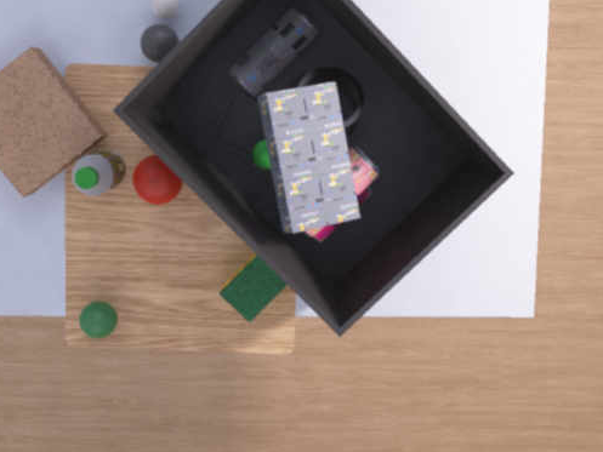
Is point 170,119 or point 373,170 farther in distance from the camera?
point 170,119

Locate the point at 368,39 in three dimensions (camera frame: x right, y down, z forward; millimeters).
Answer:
(88, -245, 1000)

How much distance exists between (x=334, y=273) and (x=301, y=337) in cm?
89.9

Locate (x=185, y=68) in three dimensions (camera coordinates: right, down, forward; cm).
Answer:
(-16.2, -21.9, 106.0)

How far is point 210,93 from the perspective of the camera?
3.743 feet

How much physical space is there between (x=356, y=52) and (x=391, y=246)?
11.51 inches

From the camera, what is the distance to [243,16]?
109.9 centimetres

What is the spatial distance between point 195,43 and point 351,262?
1.381 ft

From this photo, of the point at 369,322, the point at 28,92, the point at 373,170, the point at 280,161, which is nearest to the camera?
the point at 280,161

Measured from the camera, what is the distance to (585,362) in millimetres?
2069

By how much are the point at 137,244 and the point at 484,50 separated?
0.60 m

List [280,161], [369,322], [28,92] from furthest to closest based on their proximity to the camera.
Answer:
[369,322]
[28,92]
[280,161]

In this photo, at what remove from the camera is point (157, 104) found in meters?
1.13

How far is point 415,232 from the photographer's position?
1058 millimetres

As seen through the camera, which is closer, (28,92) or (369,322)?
(28,92)

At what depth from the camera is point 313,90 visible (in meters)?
0.94

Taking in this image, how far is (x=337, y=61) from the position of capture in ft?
3.72

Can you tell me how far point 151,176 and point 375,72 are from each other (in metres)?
0.36

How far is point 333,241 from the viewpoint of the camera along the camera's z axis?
1179mm

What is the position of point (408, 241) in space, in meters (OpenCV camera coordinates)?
(0.146, 0.021, 1.048)

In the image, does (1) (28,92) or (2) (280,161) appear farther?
(1) (28,92)

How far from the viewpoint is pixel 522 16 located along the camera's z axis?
112.6cm

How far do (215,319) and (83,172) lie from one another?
31.6 cm
